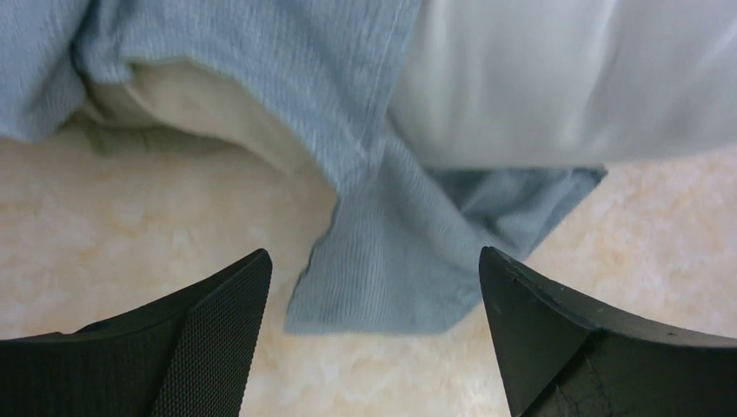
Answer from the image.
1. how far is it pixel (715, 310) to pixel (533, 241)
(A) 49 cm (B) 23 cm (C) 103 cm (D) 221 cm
B
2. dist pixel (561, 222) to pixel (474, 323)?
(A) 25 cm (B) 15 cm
B
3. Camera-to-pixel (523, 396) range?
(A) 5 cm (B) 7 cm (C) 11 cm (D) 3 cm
C
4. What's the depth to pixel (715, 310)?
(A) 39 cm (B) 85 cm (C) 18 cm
A
